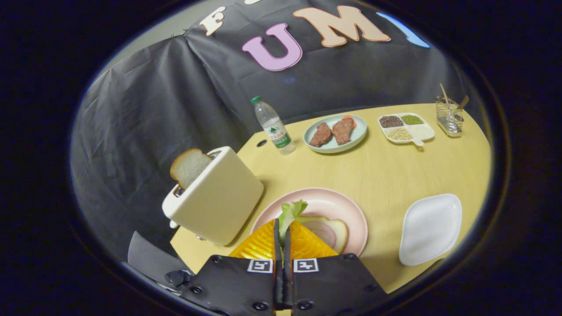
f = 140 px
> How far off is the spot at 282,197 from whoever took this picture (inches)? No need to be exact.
11 in.
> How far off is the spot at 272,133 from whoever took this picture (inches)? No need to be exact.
17 in.
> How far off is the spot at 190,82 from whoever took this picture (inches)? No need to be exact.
25 in.
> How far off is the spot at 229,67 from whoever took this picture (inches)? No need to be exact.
26 in.
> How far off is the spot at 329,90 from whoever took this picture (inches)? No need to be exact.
24 in.
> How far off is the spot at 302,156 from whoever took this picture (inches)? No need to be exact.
17 in.
